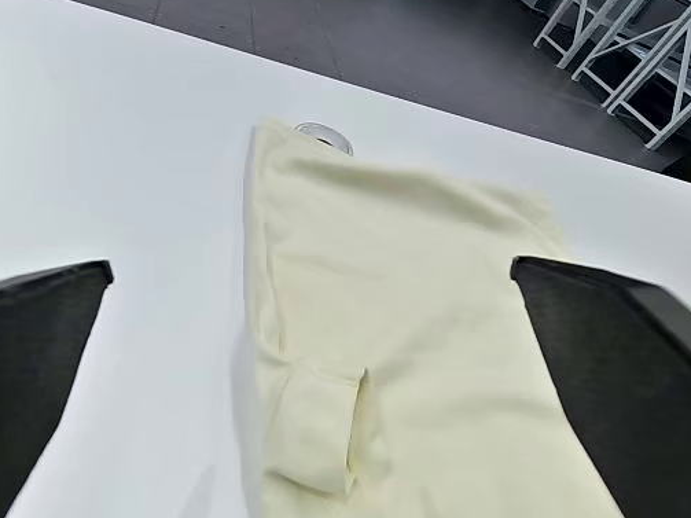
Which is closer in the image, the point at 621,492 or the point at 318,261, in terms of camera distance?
the point at 621,492

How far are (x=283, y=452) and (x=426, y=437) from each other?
0.086 metres

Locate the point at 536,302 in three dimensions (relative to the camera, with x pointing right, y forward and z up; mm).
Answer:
(42, 91, -10)

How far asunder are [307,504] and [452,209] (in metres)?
0.292

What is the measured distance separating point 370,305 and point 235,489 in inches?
5.67

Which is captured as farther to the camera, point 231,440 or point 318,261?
point 318,261

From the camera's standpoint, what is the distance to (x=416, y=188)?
1.301 ft

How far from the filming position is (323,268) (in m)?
0.302

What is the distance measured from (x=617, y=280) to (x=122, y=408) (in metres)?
0.214

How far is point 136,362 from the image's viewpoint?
0.217 metres

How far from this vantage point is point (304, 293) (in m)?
0.281

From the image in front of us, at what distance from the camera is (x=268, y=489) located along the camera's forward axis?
198 mm

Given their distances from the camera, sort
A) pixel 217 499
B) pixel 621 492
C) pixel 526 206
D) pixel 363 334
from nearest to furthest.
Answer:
pixel 621 492 < pixel 217 499 < pixel 363 334 < pixel 526 206

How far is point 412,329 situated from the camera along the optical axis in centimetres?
29.7

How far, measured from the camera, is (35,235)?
9.39 inches

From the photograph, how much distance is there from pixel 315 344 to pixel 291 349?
0.62 inches

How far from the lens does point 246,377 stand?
0.751 ft

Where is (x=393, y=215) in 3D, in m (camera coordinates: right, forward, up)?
(0.043, 0.373, 0.040)

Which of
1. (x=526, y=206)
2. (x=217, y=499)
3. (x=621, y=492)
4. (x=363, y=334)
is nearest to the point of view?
(x=621, y=492)

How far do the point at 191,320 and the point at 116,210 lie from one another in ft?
0.306

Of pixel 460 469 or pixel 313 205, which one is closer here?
pixel 460 469

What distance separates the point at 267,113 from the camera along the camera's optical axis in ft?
1.289

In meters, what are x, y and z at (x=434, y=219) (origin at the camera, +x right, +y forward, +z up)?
(0.084, 0.392, 0.038)
